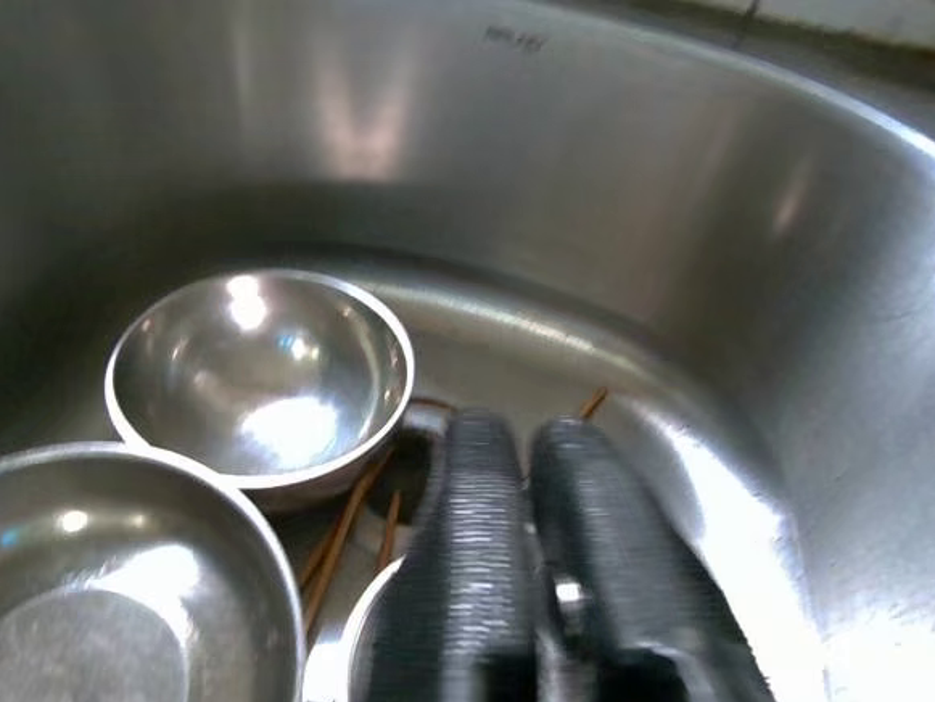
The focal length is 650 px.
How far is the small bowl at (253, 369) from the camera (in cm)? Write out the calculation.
Real size ≈ 15.1 cm
Edge pixels: (140, 316), (391, 434)
Apparent size = sqrt((391 - 140)^2 + (434 - 316)^2) = 277 px
Distance = focal length * real size / apparent size = 650 * 15.1 / 277 = 35.4 cm
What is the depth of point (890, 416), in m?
0.283
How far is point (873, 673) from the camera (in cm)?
26.0
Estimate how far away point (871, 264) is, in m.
0.296
